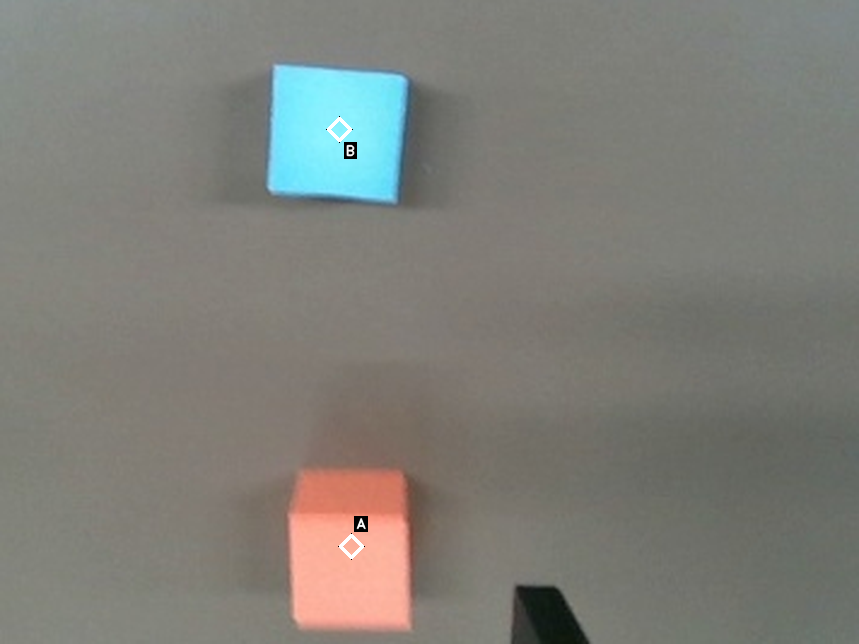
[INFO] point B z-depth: 44.6 cm
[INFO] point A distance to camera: 48.5 cm
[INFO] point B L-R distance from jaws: 2.7 cm to the right
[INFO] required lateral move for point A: right
